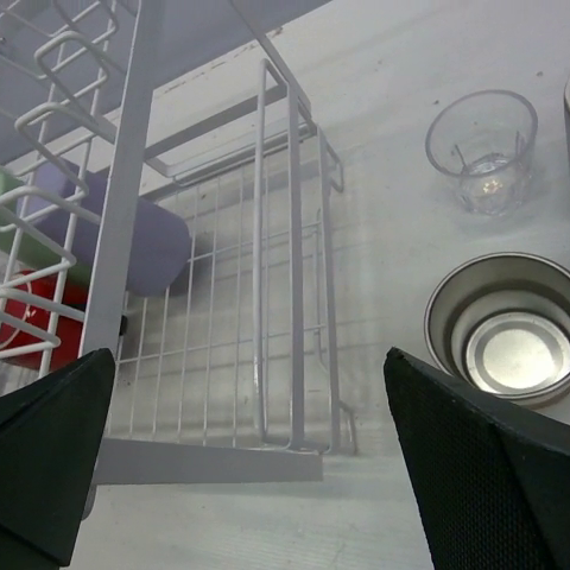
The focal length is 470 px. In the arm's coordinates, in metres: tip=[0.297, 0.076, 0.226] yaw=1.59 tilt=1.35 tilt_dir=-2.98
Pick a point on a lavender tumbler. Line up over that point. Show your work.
Lavender tumbler: pixel (160, 249)
Spot straight below the gripper: (423, 430)
Gap right in the picture ≈ -0.178 m
Gap up in the picture ≈ 0.156 m
Picture right, in the arm's axes = (cos(yaw), sin(yaw)) = (cos(1.59), sin(1.59)) = (-0.019, 1.000)
Picture up, in the arm's axes = (-sin(yaw), cos(yaw)) = (-1.000, -0.019)
Move = gap right × picture right + gap up × picture up = -0.178 × (-0.019, 1.000) + 0.156 × (-1.000, -0.019) = (-0.153, -0.181) m
Goal = tip + move = (0.297, 0.076) + (-0.153, -0.181) = (0.144, -0.105) m
Length of the move = √((-0.153)² + (-0.181)²) = 0.237 m
Already lined up (within 0.02 m)? 0.237 ≥ 0.02, so no
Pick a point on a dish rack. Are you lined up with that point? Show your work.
Dish rack: pixel (226, 386)
Spot straight below the gripper: (423, 430)
Gap right in the picture ≈ -0.161 m
Gap up in the picture ≈ 0.051 m
Picture right, in the arm's axes = (cos(yaw), sin(yaw)) = (cos(1.59), sin(1.59)) = (-0.019, 1.000)
Picture up, in the arm's axes = (-sin(yaw), cos(yaw)) = (-1.000, -0.019)
Move = gap right × picture right + gap up × picture up = -0.161 × (-0.019, 1.000) + 0.051 × (-1.000, -0.019) = (-0.048, -0.162) m
Goal = tip + move = (0.297, 0.076) + (-0.048, -0.162) = (0.249, -0.086) m
Length of the move = √((-0.048)² + (-0.162)²) = 0.169 m
Lined up (within 0.02 m)? 0.169 ≥ 0.02, so no
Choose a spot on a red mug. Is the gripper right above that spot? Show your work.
Red mug: pixel (78, 293)
Spot straight below the gripper: (423, 430)
Gap right in the picture ≈ -0.261 m
Gap up in the picture ≈ 0.129 m
Picture right, in the arm's axes = (cos(yaw), sin(yaw)) = (cos(1.59), sin(1.59)) = (-0.019, 1.000)
Picture up, in the arm's axes = (-sin(yaw), cos(yaw)) = (-1.000, -0.019)
Move = gap right × picture right + gap up × picture up = -0.261 × (-0.019, 1.000) + 0.129 × (-1.000, -0.019) = (-0.124, -0.263) m
Goal = tip + move = (0.297, 0.076) + (-0.124, -0.263) = (0.173, -0.187) m
Length of the move = √((-0.124)² + (-0.263)²) = 0.291 m
Lined up (within 0.02 m)? 0.291 ≥ 0.02, so no
